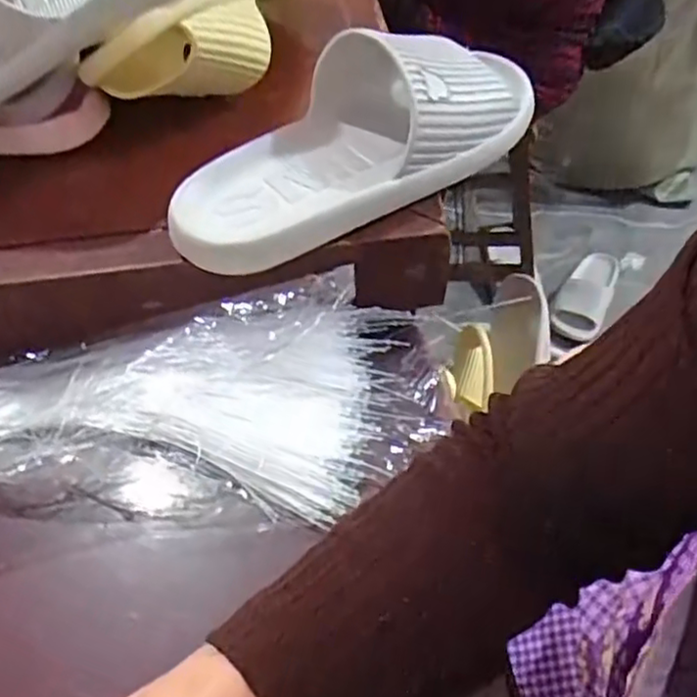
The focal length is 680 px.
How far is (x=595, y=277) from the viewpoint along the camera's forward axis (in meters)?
1.490

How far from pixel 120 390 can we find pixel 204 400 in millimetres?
53

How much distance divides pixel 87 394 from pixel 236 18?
265mm

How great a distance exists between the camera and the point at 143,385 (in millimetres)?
409

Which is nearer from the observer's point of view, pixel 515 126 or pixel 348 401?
pixel 348 401

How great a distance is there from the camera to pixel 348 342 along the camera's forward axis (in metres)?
0.410

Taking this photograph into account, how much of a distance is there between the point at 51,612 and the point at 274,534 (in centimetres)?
11.9

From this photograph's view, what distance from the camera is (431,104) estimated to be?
0.394 meters

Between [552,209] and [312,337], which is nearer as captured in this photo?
[312,337]

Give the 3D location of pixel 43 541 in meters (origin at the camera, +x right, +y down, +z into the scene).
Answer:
(-0.166, 0.105, 0.371)

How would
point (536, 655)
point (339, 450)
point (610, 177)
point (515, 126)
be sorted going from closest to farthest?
point (536, 655), point (339, 450), point (515, 126), point (610, 177)

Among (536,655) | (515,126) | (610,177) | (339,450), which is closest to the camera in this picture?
(536,655)

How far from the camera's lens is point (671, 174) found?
1.748 m

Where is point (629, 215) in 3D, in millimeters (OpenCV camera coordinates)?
(710, -335, 1705)

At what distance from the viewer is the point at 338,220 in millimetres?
391

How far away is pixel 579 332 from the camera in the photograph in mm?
1439

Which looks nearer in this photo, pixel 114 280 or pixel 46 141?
pixel 114 280

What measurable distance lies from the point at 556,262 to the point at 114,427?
1414 mm

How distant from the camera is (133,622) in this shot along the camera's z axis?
351 mm

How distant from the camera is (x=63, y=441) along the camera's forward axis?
401mm

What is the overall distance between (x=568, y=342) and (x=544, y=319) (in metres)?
0.227

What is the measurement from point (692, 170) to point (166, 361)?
176.6 cm

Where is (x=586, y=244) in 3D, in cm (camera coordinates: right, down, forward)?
(58.5, -25.6, 166.0)
